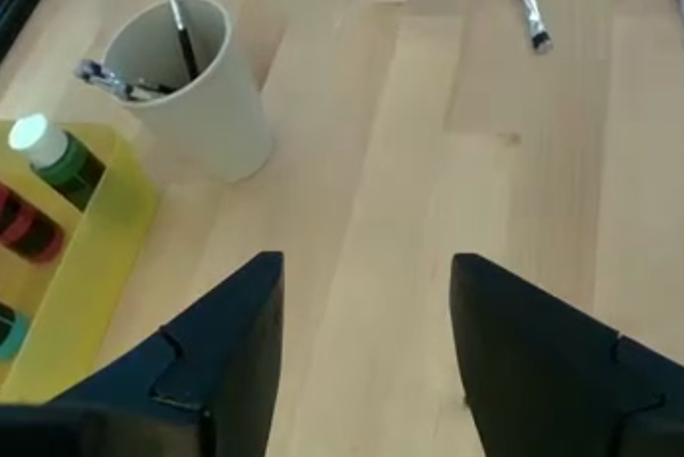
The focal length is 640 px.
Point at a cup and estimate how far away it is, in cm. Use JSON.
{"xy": [206, 119], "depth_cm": 37.1}
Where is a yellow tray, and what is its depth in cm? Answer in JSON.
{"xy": [66, 291], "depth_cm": 36.5}
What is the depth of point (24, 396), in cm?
34.3
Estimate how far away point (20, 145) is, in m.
0.373
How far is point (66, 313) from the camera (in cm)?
36.8
